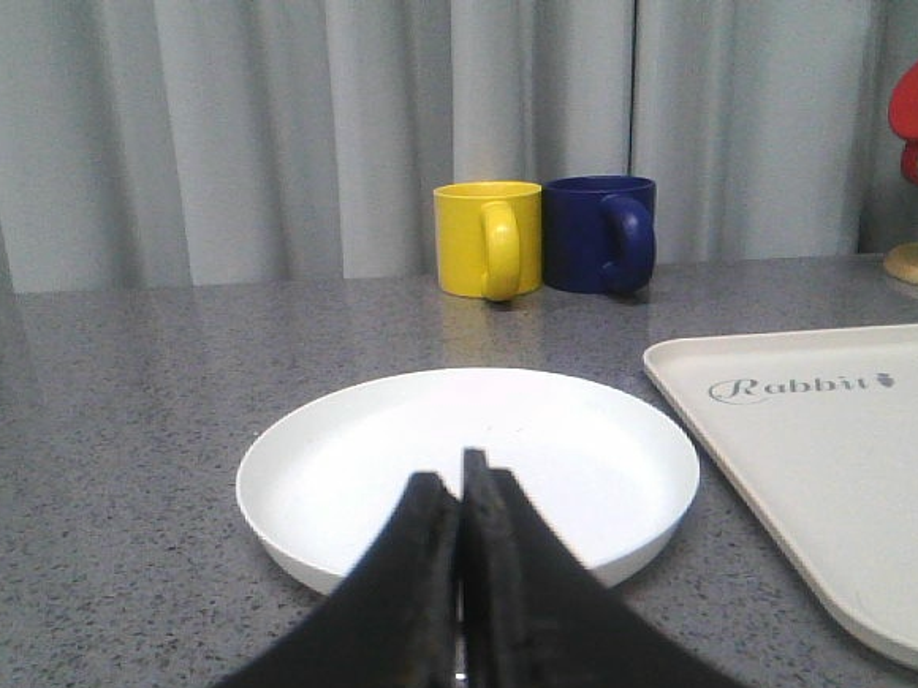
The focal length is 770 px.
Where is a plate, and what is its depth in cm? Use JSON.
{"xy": [602, 462], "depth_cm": 34.2}
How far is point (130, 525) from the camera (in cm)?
31.7
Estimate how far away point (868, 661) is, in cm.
22.6
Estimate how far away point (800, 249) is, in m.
0.690
